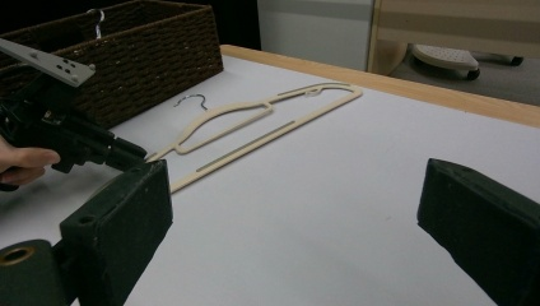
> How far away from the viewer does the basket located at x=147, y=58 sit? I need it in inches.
Depth: 17.0 inches.
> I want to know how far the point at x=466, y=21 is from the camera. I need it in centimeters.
About 114.9 centimeters.
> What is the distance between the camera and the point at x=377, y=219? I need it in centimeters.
Approximately 25.3 centimeters.
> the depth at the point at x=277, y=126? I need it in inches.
Depth: 15.2 inches.
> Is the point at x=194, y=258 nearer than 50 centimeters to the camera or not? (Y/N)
Y
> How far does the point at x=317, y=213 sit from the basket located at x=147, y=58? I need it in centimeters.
Approximately 35.7 centimeters.
